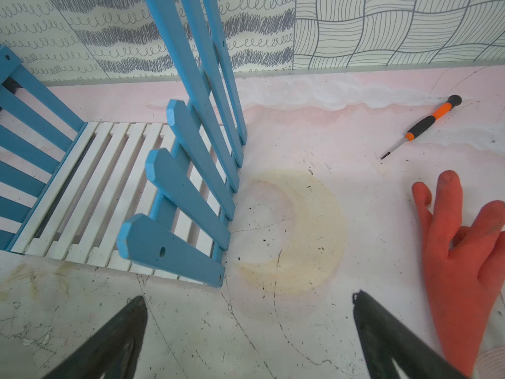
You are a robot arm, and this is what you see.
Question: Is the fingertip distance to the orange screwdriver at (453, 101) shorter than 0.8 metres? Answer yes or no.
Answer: yes

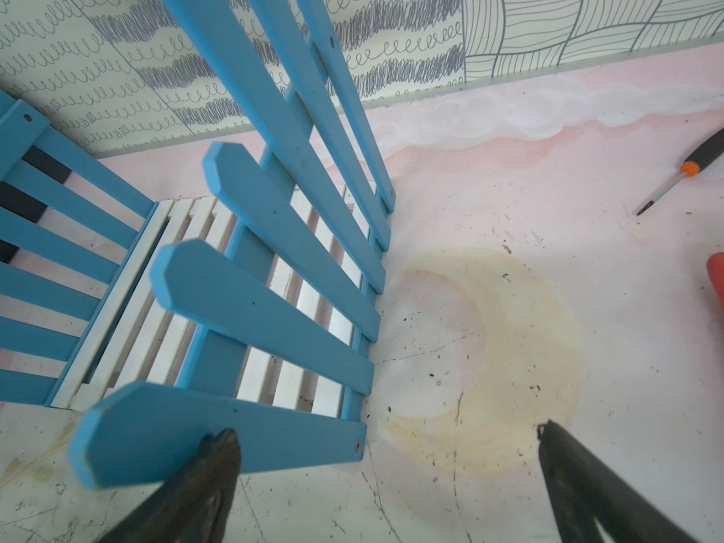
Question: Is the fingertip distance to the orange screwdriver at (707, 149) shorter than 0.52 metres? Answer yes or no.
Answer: yes

